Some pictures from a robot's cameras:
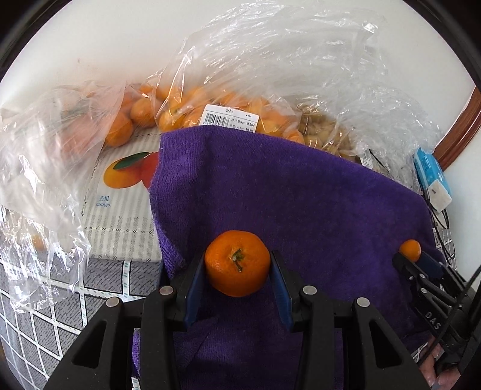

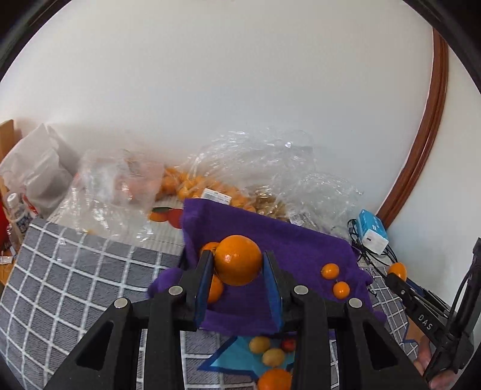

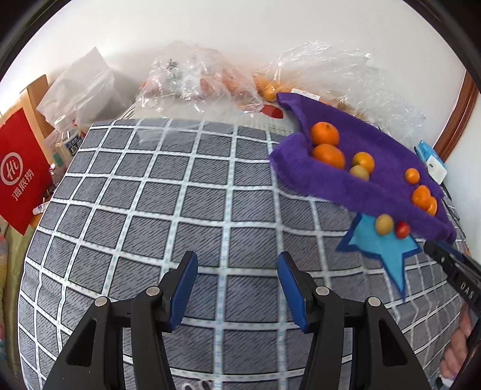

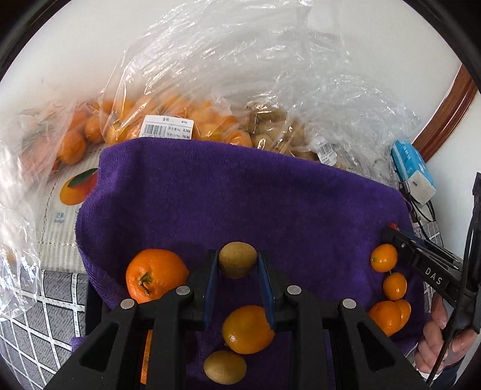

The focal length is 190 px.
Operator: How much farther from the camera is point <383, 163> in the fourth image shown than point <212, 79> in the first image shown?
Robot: 8.8 centimeters
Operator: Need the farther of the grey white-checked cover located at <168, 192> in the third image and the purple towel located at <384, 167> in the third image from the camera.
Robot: the purple towel
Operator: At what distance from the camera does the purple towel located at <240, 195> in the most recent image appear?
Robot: 16.0 centimeters
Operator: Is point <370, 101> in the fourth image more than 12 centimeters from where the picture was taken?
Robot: yes
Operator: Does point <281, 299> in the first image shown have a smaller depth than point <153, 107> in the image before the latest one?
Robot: yes
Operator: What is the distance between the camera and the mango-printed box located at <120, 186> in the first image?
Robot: 14.9 centimeters
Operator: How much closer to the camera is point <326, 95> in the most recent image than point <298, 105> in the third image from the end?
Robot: 17.9 centimeters
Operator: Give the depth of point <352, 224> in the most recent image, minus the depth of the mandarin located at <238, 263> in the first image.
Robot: 7.7 centimeters
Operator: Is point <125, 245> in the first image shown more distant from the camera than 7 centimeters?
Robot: yes
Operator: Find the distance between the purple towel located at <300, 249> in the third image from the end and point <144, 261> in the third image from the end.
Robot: 28.5 centimeters
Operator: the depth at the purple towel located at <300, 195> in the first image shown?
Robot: 16.7 centimeters
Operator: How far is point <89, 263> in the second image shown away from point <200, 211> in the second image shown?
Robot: 19.8 centimeters
